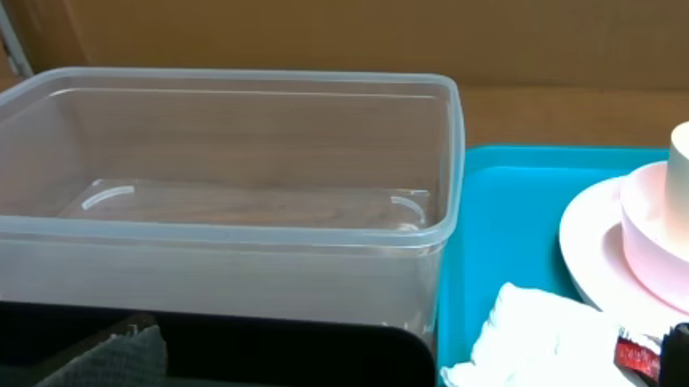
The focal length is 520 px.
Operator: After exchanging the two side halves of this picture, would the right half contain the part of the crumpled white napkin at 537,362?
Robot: no
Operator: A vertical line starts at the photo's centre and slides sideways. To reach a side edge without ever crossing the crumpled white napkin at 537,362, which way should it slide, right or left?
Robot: left
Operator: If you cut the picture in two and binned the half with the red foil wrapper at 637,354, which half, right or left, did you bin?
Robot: right
